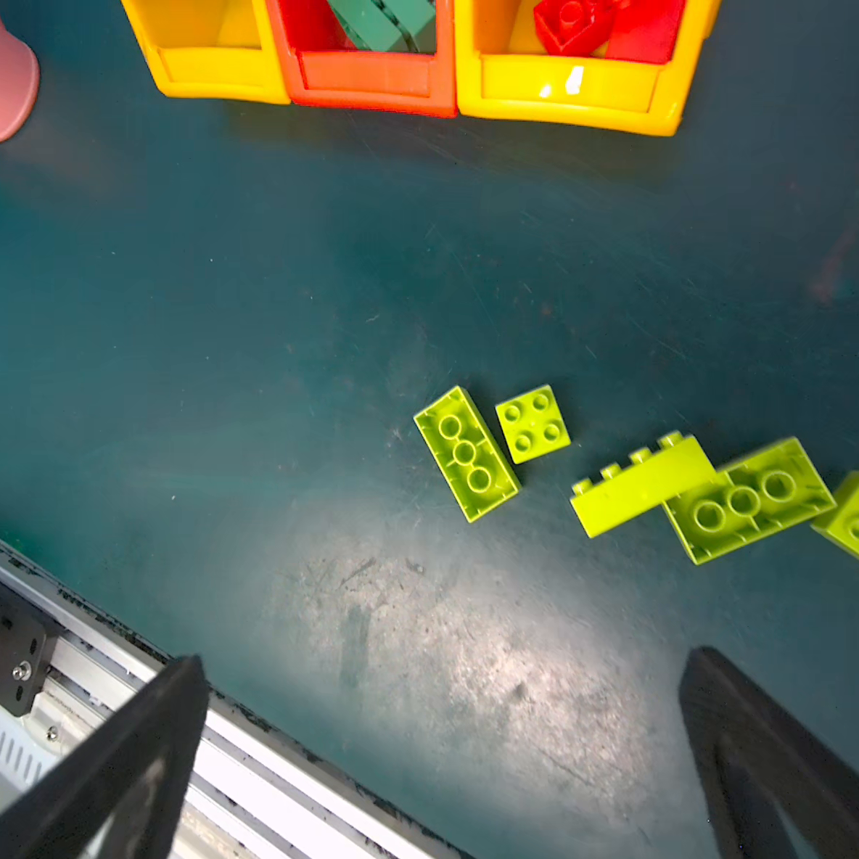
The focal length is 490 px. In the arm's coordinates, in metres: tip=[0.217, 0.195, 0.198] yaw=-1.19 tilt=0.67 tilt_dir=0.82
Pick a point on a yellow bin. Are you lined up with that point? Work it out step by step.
Yellow bin: pixel (515, 83)
Spot straight below the gripper: (541, 565)
Error right in the picture ≈ -0.005 m
Error up in the picture ≈ 0.244 m
Picture right, in the arm's axes = (cos(yaw), sin(yaw)) = (cos(-1.19), sin(-1.19)) = (0.372, -0.928)
Picture up, in the arm's axes = (-sin(yaw), cos(yaw)) = (0.928, 0.372)
Move = error right × picture right + error up × picture up = -0.005 × (0.372, -0.928) + 0.244 × (0.928, 0.372) = (0.225, 0.095) m
Goal = tip + move = (0.217, 0.195) + (0.225, 0.095) = (0.442, 0.290) m
Distance to move = √(0.225² + 0.095²) = 0.244 m
Lined up (within 0.02 m)? 0.244 ≥ 0.02, so no
